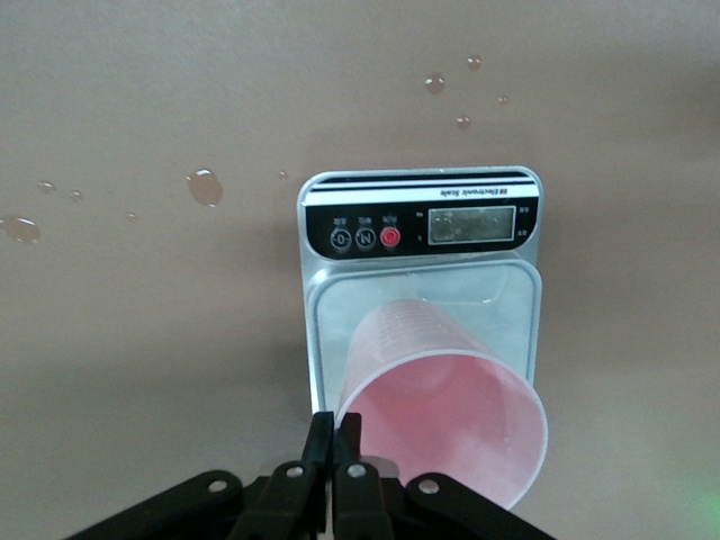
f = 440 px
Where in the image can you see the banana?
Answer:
Banana not found
Locate the scale and estimate the distance from the camera (centimetres).
Answer:
419,231, 26.2 cm
Tell me the distance from the viewpoint to the pink cup. Use centimetres.
Answer:
22.9
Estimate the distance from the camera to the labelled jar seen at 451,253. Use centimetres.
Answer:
Not in this picture
